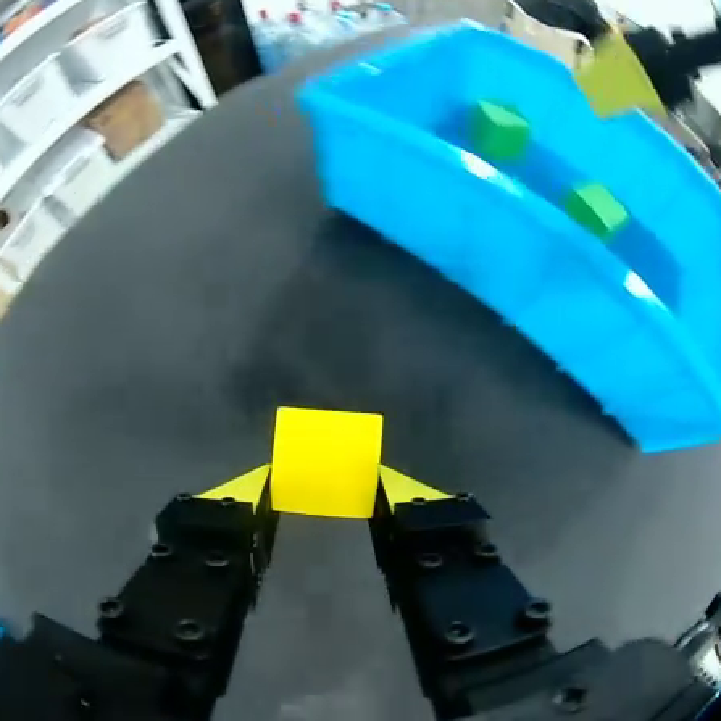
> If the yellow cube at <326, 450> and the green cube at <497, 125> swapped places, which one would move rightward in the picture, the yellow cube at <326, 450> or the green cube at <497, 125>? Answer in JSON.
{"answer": "the yellow cube"}
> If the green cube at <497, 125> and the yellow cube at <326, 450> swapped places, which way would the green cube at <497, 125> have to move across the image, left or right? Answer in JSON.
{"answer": "left"}
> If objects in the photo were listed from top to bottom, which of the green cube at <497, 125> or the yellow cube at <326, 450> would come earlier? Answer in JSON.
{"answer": "the green cube"}
